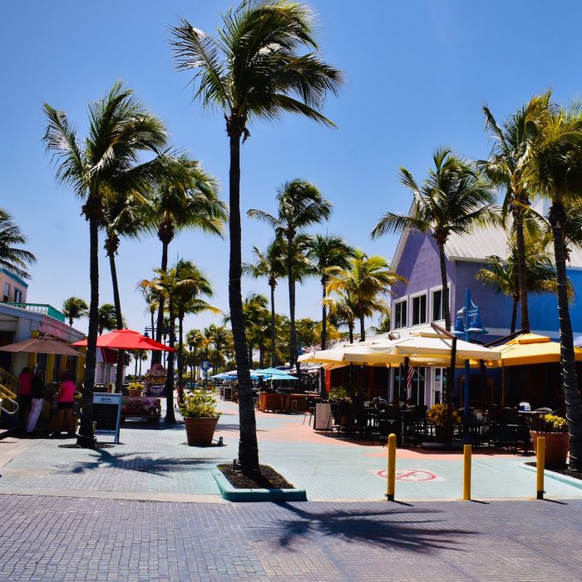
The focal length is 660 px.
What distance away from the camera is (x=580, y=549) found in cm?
729

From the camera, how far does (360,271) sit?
30.9 metres

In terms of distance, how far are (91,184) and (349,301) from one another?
71.9ft

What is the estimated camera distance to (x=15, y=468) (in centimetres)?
1094

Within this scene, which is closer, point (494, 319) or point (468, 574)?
point (468, 574)

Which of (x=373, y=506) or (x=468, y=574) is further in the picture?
(x=373, y=506)

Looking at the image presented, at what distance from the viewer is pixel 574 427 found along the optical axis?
12367 mm

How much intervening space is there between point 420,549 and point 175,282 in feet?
65.2

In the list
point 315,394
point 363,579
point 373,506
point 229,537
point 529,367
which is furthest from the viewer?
point 315,394

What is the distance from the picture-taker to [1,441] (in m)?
14.7

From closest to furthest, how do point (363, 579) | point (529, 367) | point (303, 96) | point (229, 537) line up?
point (363, 579)
point (229, 537)
point (303, 96)
point (529, 367)

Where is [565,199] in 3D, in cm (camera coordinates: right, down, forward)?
(543, -181, 1303)

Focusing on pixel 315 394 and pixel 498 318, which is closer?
pixel 498 318

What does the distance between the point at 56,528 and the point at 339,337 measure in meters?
61.8

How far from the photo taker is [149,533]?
23.6ft

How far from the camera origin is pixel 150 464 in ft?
40.0

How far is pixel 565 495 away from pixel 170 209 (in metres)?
19.2

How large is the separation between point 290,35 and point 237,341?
5348mm

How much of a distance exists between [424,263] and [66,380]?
19185mm

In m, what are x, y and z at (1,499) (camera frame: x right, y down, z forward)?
(-3.74, 2.69, 8.52)

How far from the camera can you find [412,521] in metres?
8.43

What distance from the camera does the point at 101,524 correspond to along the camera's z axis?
752cm

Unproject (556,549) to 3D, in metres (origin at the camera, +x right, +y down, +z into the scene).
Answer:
(2.92, 2.85, 7.26)
